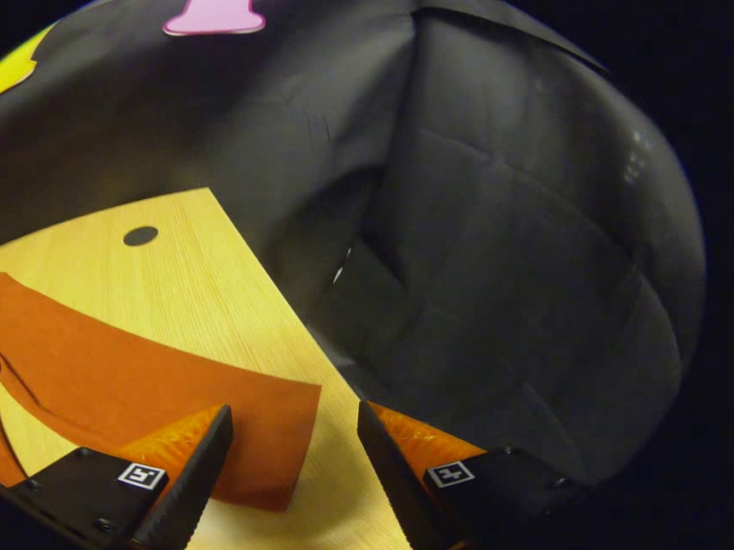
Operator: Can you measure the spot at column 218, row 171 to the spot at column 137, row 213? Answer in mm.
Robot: Approximately 180 mm.
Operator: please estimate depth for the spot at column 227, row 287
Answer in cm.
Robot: Approximately 24.5 cm.
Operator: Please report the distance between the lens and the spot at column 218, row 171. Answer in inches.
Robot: Approximately 17.0 in.
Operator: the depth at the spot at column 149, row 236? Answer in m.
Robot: Approximately 0.285 m.
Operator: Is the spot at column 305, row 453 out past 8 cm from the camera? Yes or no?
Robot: Yes.
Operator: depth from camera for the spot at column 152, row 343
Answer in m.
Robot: Approximately 0.170 m.
